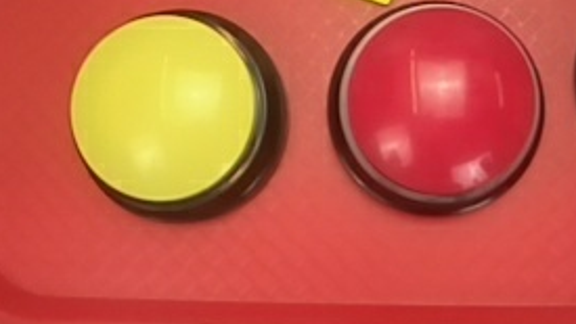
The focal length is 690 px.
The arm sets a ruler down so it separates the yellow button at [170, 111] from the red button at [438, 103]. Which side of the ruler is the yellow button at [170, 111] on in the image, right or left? Left
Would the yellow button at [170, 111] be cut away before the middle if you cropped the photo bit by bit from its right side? No
